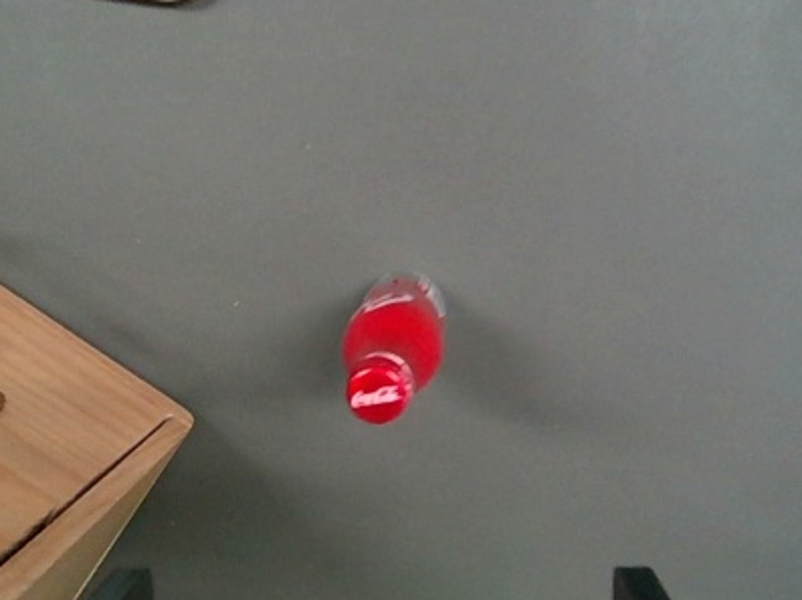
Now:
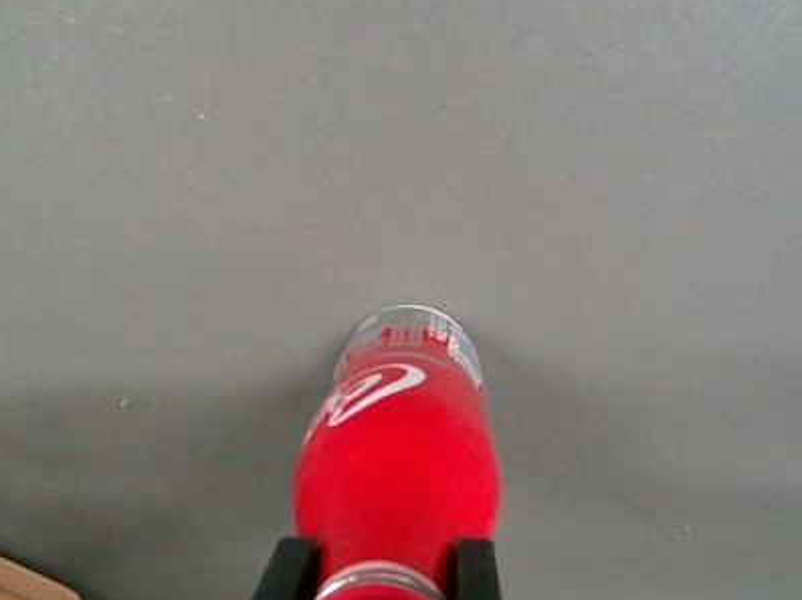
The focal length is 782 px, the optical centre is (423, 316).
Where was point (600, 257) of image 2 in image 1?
[522, 258]
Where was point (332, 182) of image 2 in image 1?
[375, 194]
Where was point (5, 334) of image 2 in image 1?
[175, 255]
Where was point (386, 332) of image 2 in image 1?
[395, 280]
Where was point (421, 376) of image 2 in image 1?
[411, 298]
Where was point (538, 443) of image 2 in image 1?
[473, 362]
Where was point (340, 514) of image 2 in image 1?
[364, 338]
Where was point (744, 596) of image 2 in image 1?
[587, 477]
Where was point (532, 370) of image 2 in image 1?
[475, 318]
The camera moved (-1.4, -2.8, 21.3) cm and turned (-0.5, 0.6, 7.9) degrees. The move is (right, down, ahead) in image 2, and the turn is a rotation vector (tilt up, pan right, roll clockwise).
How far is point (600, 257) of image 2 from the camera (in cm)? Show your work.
Match in image 1: (522, 258)
Lens distortion: small
Without the rotation = (522, 258) rotated by (0.5, -0.6, -7.9) degrees = (504, 239)
Shift in x = 504 - 600 = -96 px
Pixels from centre = 504 - 423 = 81 px
Depth = (focal length × move right - pixels from centre × move ahead) / shift = (782 × (-1.4) - 81 × 21.3) / (-96) = (-1094.8 - 1725.3) / (-96) = -2820.1 / (-96) = 29.4 cm
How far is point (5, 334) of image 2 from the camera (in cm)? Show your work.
Match in image 1: (175, 255)
Lens distortion: small
Without the rotation = (175, 255) rotated by (0.5, -0.6, -7.9) degrees = (159, 283)
Shift in x = 159 - 5 = 154 px
Pixels from centre = 159 - 423 = -264 px
Depth = (focal length × move right - pixels from centre × move ahead) / shift = (782 × (-1.4) - (-264) × 21.3) / 154 = (-1094.8 - (-5623.2)) / 154 = 4528.4 / 154 = 29.4 cm
